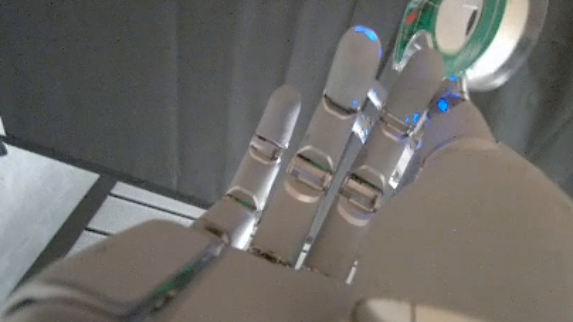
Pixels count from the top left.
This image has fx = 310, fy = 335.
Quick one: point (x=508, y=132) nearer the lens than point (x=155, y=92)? Yes.
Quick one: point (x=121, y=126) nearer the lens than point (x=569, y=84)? No.
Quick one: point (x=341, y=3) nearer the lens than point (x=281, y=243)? No.
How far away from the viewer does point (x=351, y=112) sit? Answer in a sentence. That's 12.1 cm.
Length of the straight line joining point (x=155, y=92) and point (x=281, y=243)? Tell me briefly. approx 69.8 cm
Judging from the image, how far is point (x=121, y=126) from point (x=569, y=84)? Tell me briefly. Estimated: 95.7 cm.
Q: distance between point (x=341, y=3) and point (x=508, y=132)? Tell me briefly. Approximately 43.0 cm.
